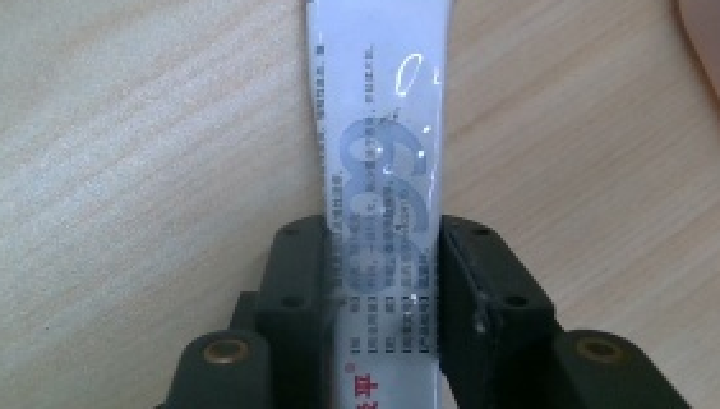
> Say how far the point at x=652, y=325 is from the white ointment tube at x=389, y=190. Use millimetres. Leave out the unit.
82
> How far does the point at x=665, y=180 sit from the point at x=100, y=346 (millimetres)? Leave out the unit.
128
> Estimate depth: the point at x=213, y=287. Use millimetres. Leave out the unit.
107
